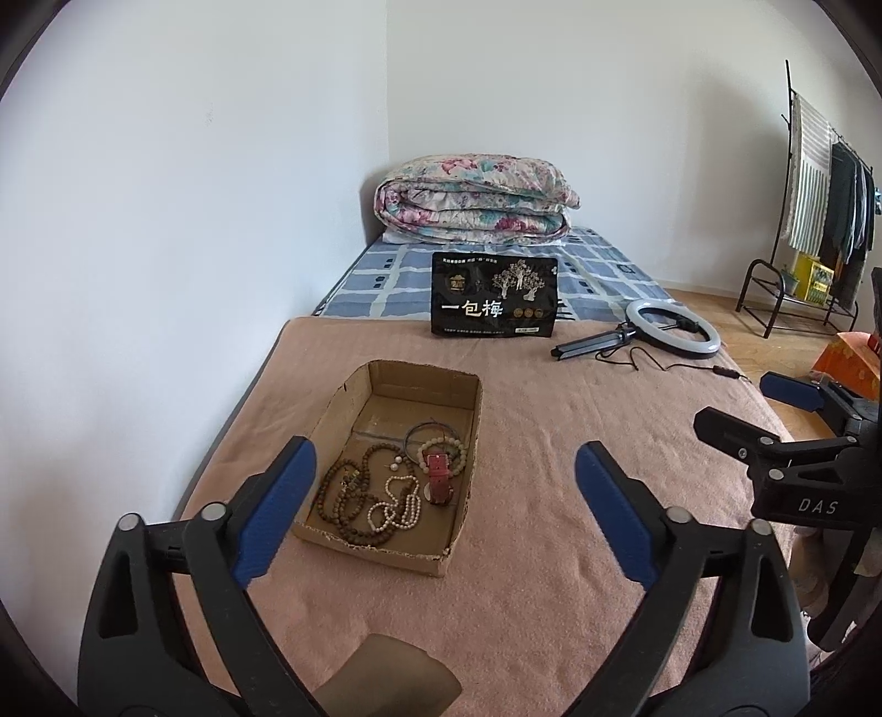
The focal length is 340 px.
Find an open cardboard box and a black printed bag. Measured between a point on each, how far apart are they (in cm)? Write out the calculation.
Open cardboard box: at (353, 403), depth ≈ 44.4 cm
Black printed bag: at (494, 302), depth ≈ 61.3 cm
Difference across the image ≈ 26.6 cm
Depth difference = 61.3 - 44.4 = 16.9 cm
Total distance = sqrt(difference across the image^2 + depth difference^2) = sqrt(26.6^2 + 16.9^2) = 31.5 cm
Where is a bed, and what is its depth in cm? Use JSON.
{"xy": [541, 497], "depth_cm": 35.2}
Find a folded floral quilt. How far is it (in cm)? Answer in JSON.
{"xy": [474, 199], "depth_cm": 112.7}
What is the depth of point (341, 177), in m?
0.892
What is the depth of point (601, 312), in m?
0.763
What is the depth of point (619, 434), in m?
0.424
